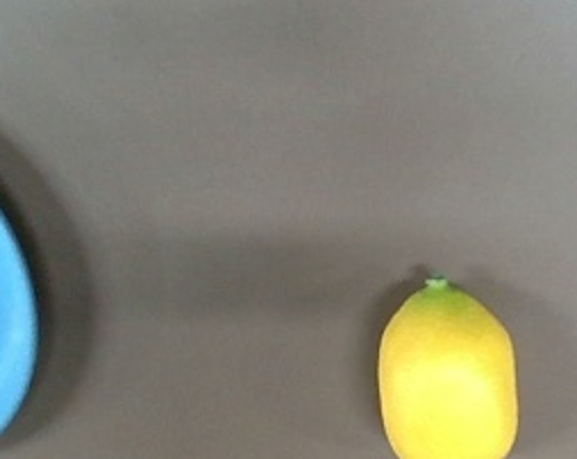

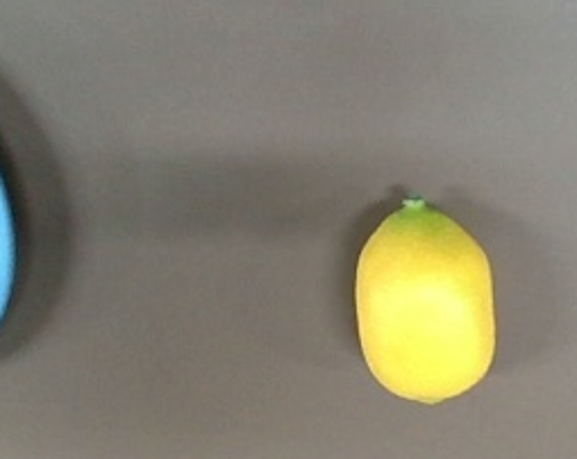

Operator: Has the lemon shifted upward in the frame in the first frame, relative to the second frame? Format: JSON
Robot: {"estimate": "no"}
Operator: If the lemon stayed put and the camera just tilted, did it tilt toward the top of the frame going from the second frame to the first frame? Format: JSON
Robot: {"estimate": "yes"}
